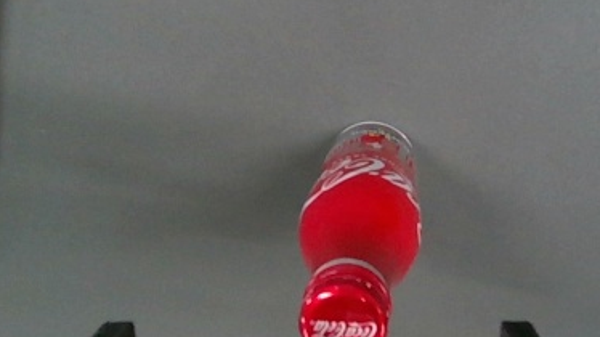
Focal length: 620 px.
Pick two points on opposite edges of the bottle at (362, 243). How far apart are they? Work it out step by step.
True size: about 4.9 cm
Opposite edges: (300, 243), (419, 243)
Size in the image = 419 - 300 = 119 px
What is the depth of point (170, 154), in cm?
37.7
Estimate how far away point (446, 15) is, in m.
0.35
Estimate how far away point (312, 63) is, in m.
0.36
